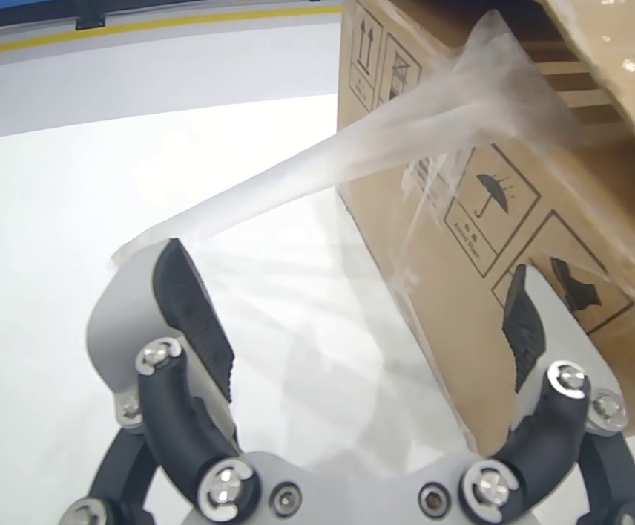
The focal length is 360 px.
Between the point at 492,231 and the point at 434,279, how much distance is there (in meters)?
0.06

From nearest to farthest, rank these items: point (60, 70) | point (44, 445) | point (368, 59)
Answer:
point (368, 59) → point (44, 445) → point (60, 70)

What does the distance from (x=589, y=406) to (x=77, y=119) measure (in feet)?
5.81

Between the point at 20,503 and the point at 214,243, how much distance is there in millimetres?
185

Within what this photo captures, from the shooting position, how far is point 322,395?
221mm

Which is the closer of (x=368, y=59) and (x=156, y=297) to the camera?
(x=156, y=297)

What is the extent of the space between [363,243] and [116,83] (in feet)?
5.67

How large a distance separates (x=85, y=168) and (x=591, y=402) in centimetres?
38.8

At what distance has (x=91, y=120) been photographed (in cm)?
141.4

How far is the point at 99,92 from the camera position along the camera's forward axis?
1514 millimetres

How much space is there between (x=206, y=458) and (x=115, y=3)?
2.44m

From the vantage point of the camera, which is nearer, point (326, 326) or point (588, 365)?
point (588, 365)

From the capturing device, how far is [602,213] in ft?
0.28

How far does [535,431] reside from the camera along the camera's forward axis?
0.07m

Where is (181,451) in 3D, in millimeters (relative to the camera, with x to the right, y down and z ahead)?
(-26, 36, 71)

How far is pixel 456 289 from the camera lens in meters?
0.16

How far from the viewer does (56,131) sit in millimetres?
356

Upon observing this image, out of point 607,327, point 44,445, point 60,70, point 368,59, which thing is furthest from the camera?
point 60,70

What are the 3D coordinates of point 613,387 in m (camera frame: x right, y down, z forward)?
(0.068, 0.029, 0.073)

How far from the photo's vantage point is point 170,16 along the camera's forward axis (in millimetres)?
1884

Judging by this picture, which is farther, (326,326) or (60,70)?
(60,70)

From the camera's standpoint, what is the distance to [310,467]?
7.89 inches

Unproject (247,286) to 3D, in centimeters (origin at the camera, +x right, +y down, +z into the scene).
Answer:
(-5.0, 1.7, 26.3)
